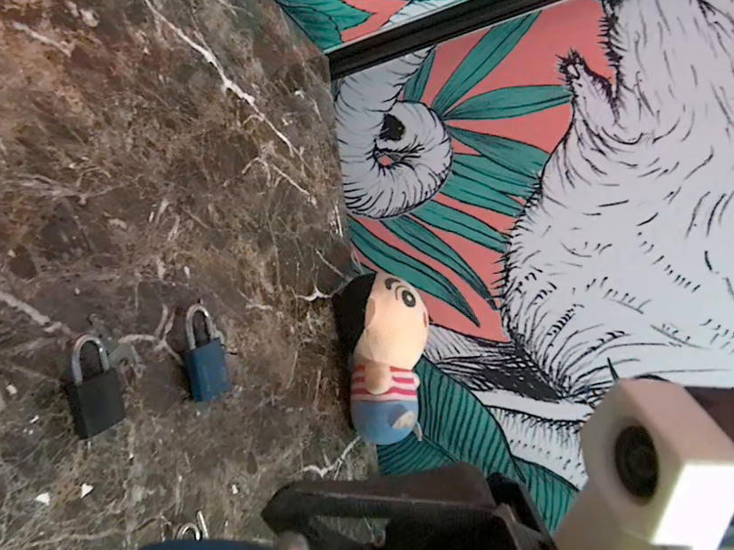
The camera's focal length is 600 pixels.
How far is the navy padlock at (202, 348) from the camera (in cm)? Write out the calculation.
True size: about 6.6 cm
Edge pixels: (195, 305), (211, 400)
Size in pixels = sqrt((211 - 195)^2 + (400 - 305)^2) = 96 px
Distance from the camera = focal length * true size / size in pixels = 600 * 6.6 / 96 = 41.2 cm
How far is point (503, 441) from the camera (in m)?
0.73
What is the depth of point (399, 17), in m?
0.83
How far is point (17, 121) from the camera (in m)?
0.33
